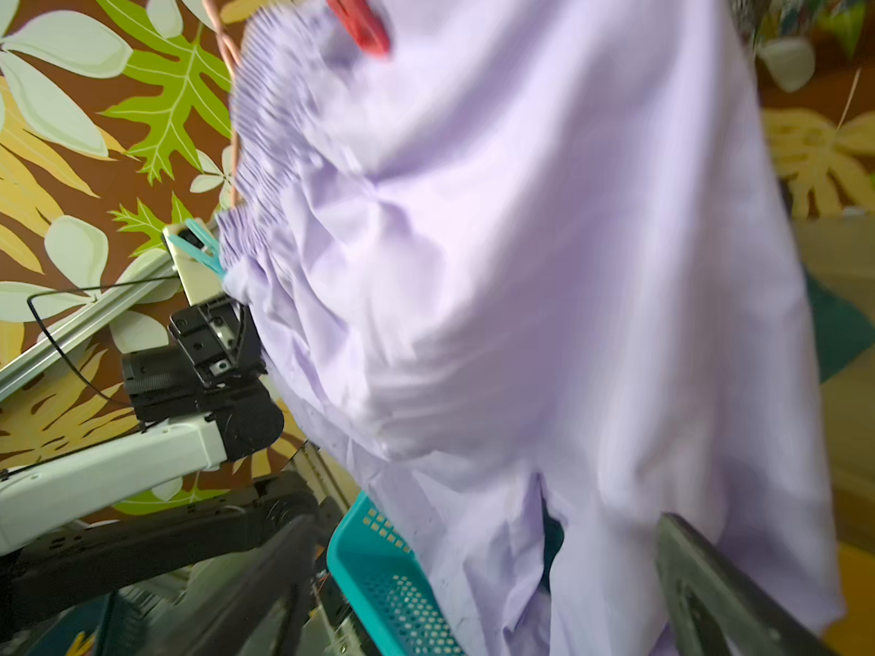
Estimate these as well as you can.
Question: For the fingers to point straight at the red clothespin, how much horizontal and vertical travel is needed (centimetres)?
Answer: 4.3cm to the left, 11.9cm up.

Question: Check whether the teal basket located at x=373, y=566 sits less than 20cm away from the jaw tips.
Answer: No.

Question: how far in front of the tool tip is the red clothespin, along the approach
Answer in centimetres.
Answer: Around 9.5cm.

